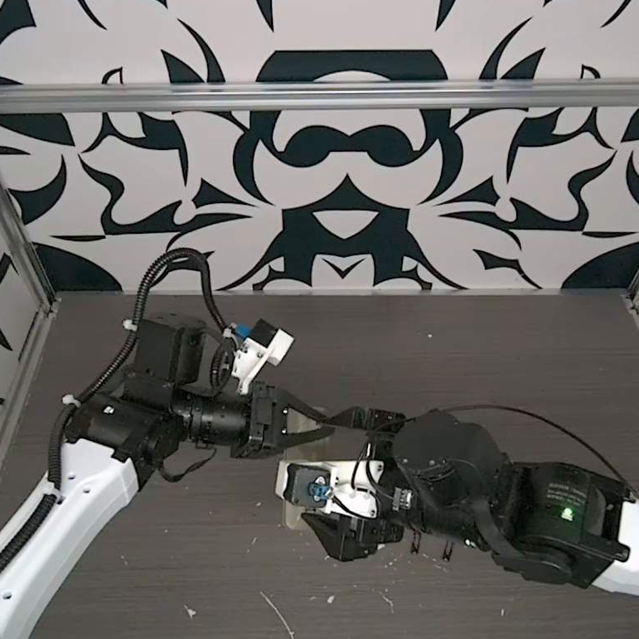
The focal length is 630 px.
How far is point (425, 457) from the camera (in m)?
0.452
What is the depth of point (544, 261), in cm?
122.0
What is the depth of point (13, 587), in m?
0.439
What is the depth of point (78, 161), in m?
1.052
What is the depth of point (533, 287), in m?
1.272
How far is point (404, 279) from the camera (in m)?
1.258
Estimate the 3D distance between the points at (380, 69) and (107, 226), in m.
0.562
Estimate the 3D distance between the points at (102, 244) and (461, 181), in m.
0.667
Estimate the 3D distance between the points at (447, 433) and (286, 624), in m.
0.507
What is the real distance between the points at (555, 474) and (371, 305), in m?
0.839
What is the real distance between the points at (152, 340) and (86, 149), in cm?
60.1
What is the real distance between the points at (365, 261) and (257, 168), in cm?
28.2
